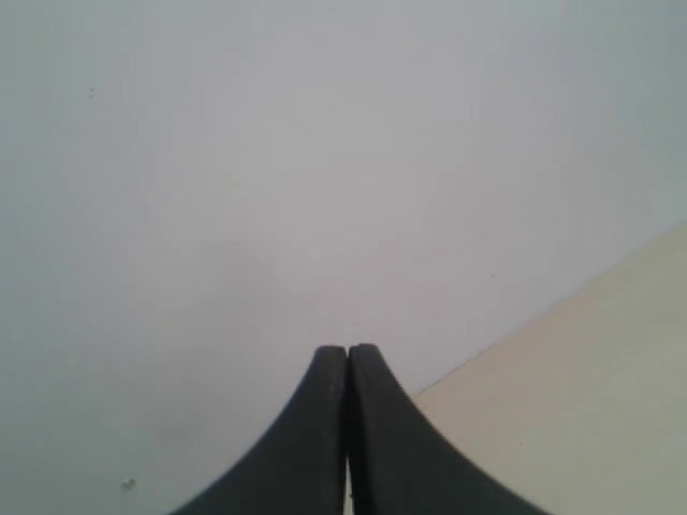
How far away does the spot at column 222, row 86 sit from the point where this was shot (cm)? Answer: 56.5 cm
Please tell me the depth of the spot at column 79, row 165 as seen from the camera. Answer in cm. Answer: 58.2 cm
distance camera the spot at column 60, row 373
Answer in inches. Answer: 26.0 in
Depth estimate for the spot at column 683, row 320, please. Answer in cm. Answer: 52.1 cm
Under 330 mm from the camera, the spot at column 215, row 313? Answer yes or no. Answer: No
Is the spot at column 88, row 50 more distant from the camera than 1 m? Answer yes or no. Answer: No
